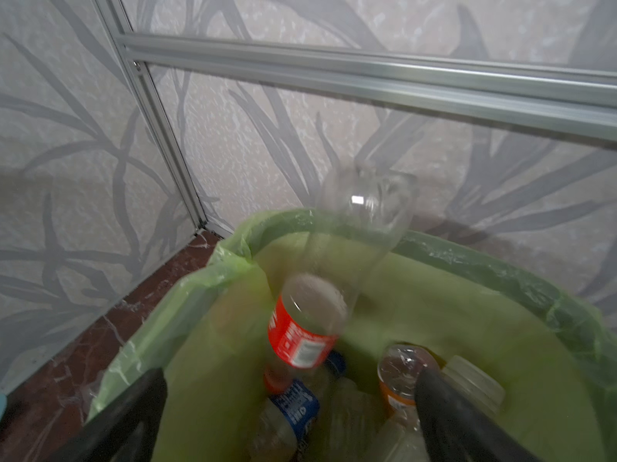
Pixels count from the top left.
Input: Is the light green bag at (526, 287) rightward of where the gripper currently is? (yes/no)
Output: yes
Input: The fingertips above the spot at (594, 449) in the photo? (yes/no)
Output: yes
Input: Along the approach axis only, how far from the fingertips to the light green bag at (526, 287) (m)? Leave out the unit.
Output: 0.074
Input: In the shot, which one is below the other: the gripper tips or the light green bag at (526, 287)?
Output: the gripper tips
